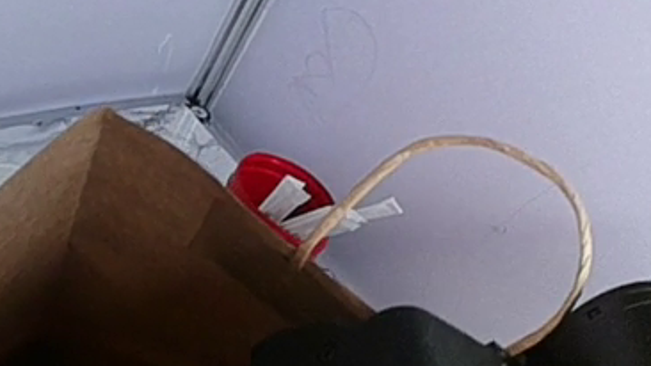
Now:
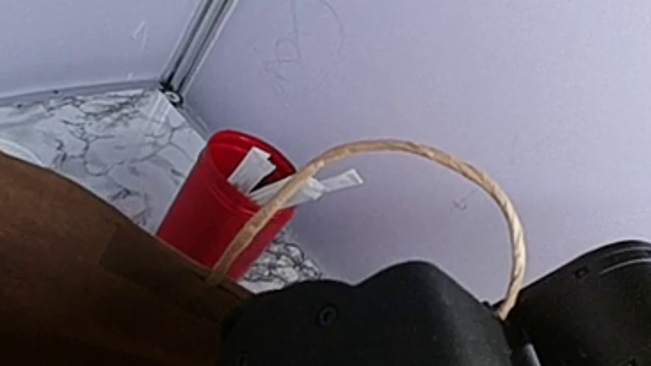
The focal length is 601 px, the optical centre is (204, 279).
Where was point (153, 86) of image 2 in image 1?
[180, 101]
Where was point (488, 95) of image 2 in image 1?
[529, 113]
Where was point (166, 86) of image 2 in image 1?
[192, 101]
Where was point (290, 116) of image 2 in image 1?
[322, 133]
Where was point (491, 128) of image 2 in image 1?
[533, 149]
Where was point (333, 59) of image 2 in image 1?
[367, 74]
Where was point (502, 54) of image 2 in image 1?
[544, 70]
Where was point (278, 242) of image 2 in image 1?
hidden
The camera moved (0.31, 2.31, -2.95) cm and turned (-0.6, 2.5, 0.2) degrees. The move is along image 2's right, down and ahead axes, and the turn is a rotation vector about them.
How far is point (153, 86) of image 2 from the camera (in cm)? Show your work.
Match in image 1: (180, 101)
Lens distortion: too large to triangulate
Depth ≈ 88.7 cm
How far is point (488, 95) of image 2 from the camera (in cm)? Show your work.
Match in image 1: (529, 113)
Lens distortion: too large to triangulate
Depth ≈ 61.1 cm
